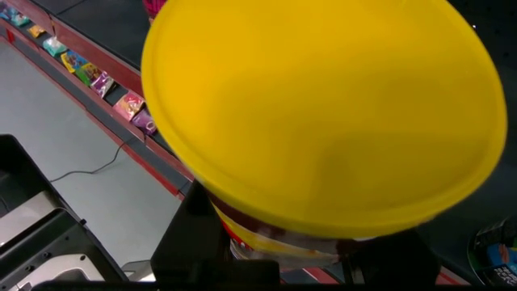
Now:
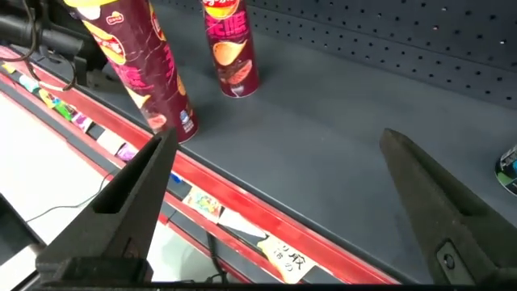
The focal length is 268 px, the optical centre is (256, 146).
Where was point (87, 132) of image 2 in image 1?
[104, 99]
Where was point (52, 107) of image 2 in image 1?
[73, 72]
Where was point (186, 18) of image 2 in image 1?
out of view
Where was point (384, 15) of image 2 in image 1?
out of view
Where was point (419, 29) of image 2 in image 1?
out of view
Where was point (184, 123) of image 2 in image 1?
hidden
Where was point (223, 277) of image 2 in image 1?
hidden
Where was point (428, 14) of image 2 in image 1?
out of view
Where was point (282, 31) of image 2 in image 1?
out of view
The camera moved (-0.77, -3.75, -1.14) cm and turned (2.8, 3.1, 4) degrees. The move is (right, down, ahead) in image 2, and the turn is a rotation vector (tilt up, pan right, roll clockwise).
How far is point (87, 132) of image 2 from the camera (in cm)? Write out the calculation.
Same point in image 1: (104, 99)
Lens distortion: small
Corrected for the turn = (104, 99) rotated by (-2.8, -3.1, -4) degrees = (83, 123)
Shift in y = 123 - 132 = -9 px, too small to triangulate
Depth by eye ≈ 95.8 cm
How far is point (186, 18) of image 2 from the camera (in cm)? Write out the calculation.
Same point in image 1: out of view, so can't triangulate
Depth by eye ≈ 59.0 cm
